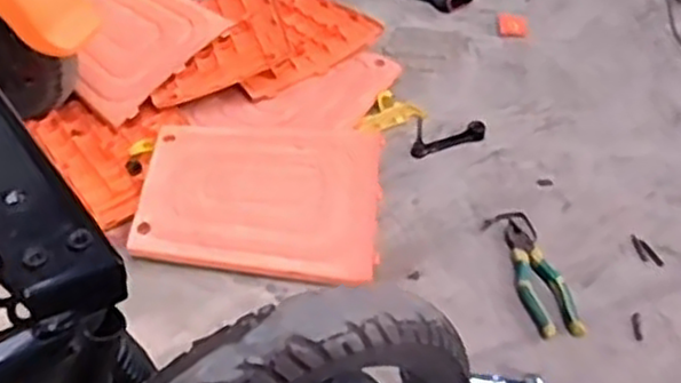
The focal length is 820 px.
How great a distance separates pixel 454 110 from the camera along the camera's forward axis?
1.323 m

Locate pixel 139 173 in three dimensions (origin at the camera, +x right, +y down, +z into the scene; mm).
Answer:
(-295, -27, 1179)

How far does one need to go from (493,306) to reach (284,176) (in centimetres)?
33.0

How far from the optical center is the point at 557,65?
4.666ft

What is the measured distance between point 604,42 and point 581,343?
0.688 m

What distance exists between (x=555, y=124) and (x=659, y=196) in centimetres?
19.3

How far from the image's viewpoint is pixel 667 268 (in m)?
1.099

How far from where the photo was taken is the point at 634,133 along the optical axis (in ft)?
4.260

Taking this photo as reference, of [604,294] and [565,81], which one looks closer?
[604,294]

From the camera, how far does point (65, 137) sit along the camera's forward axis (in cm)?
124.7

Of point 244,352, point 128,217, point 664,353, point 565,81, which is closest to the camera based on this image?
point 244,352

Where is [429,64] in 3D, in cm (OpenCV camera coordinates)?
(15.2, -22.1, 143.6)

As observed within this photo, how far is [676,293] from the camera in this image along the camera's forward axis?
106.5 cm

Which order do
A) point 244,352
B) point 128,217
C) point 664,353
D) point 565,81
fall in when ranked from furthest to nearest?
point 565,81 > point 128,217 > point 664,353 > point 244,352

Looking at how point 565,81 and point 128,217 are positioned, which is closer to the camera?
point 128,217

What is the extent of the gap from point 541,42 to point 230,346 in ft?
3.622

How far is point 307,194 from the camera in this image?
1118 mm

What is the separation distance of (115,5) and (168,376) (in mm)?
952

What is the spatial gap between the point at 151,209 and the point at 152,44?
348 millimetres

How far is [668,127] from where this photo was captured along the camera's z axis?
131.4 centimetres

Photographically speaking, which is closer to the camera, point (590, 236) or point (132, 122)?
point (590, 236)

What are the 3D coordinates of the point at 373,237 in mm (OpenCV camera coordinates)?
(41, 59, 1070)

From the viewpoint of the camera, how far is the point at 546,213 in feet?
3.797
